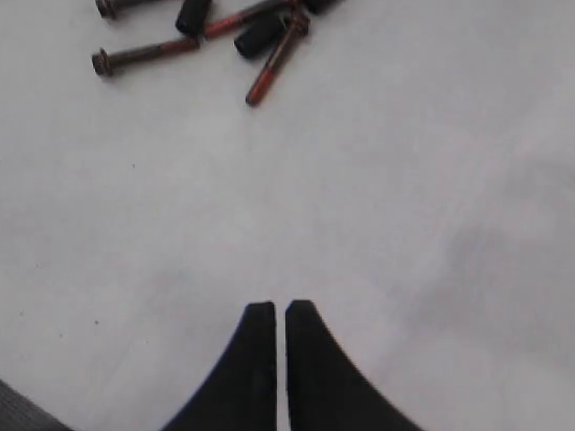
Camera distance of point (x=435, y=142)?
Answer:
roughly 354 mm
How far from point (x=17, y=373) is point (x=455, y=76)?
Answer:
roughly 353 mm
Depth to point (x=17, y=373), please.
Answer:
roughly 336 mm
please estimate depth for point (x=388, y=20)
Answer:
roughly 369 mm
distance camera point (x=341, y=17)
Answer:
roughly 369 mm
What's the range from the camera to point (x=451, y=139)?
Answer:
roughly 355 mm
